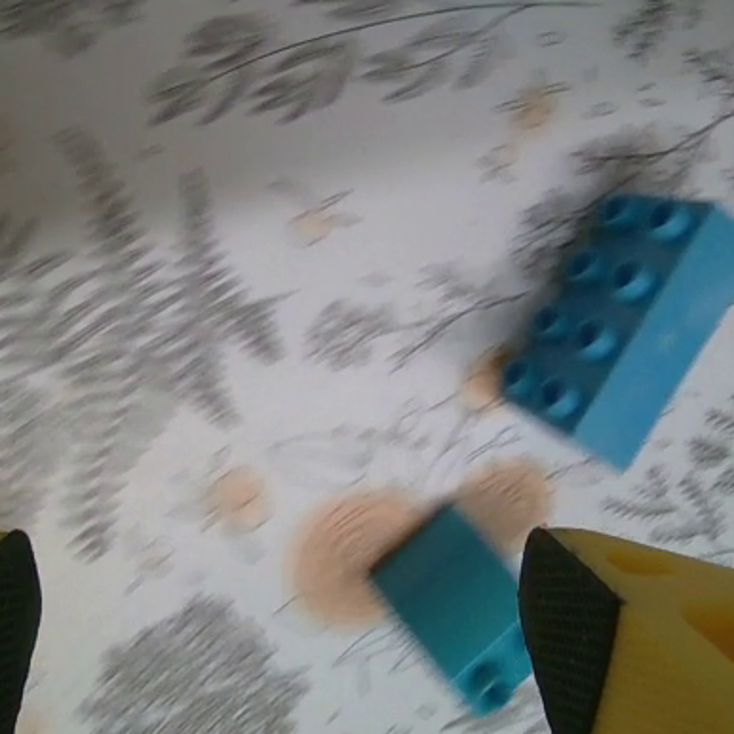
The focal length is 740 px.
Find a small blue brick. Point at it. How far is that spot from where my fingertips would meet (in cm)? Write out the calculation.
Where the fingertips would meet: pixel (279, 565), depth ≈ 9.4 cm
Small blue brick: pixel (459, 599), depth ≈ 18.2 cm
Ahead = object depth - fingertip depth = 18.2 - 9.4 = 8.8 cm
Right of the fingertips ≈ 4.6 cm
Down from the fingertips ≈ 4.1 cm
Distance = sqrt(ahead^2 + right^2 + down^2) = sqrt(8.8^2 + 4.6^2 + 4.1^2) = 10.7 cm
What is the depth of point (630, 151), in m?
0.191
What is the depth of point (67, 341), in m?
0.166
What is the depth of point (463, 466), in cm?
19.8
